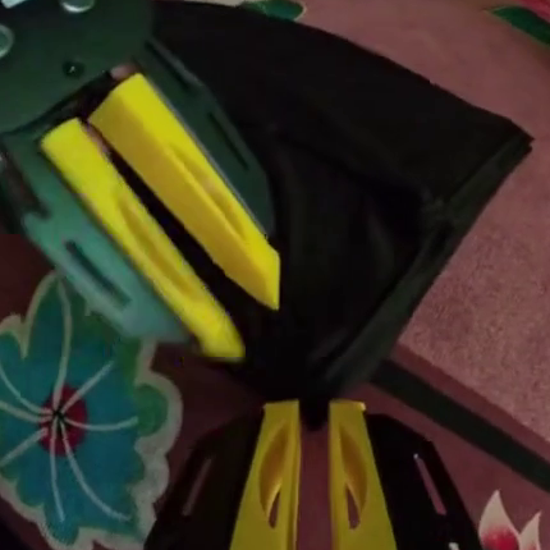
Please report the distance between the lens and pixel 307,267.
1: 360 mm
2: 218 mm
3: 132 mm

2

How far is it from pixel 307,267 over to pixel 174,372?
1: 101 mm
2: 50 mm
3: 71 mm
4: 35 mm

1

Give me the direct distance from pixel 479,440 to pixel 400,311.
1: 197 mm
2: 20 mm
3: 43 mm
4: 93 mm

4

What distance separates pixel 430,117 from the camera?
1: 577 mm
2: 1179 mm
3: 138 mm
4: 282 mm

4

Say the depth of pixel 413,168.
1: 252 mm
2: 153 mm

1

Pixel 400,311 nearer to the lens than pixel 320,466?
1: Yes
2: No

2

